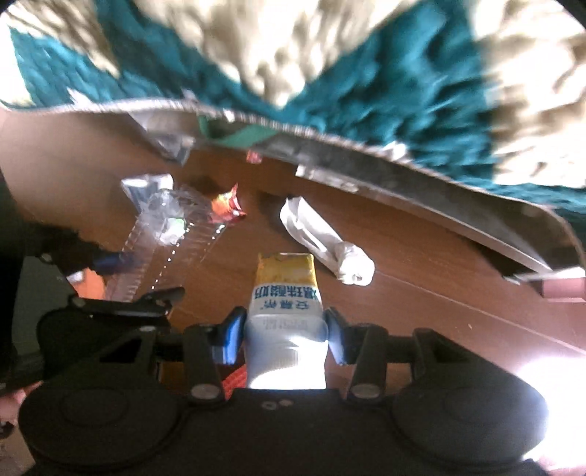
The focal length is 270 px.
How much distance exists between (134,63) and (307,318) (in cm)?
18.5

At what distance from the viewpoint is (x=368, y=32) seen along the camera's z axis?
7.0 centimetres

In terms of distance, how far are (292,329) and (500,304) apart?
383 mm

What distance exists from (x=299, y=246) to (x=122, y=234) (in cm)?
28.8

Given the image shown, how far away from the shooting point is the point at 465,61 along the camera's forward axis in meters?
0.062

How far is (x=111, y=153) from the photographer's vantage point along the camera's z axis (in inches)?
16.22

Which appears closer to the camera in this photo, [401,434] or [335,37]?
[401,434]

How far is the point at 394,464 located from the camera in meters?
0.035

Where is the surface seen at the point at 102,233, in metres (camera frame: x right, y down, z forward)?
(-0.323, -0.027, 0.388)

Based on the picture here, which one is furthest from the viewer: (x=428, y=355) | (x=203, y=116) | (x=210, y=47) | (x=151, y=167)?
(x=151, y=167)

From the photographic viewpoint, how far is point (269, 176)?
372mm

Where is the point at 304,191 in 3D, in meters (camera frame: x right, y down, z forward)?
(0.020, -0.079, 0.365)

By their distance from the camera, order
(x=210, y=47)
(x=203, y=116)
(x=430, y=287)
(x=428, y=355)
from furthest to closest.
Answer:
(x=430, y=287) > (x=203, y=116) > (x=210, y=47) > (x=428, y=355)

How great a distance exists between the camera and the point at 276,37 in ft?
0.274

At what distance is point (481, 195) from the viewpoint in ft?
0.764

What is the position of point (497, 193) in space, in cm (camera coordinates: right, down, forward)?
(13.8, -3.7, 13.9)

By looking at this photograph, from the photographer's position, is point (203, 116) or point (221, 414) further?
point (203, 116)

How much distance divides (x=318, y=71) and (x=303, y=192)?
0.874 feet

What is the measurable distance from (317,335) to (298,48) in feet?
0.395

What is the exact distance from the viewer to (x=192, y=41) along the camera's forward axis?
0.306 ft

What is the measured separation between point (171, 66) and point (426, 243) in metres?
0.352

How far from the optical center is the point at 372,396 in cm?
5.5

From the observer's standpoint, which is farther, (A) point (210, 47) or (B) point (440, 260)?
(B) point (440, 260)
